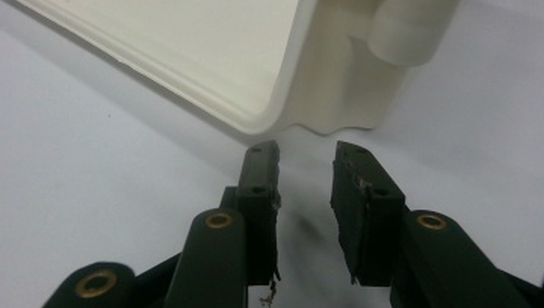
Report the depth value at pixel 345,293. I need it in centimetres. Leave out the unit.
10.8

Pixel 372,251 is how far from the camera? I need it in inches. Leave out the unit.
3.0

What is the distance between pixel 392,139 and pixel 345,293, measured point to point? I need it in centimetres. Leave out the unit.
6.9

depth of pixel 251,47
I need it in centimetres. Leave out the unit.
17.9

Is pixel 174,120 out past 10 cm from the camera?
yes

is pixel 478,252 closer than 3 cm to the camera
no

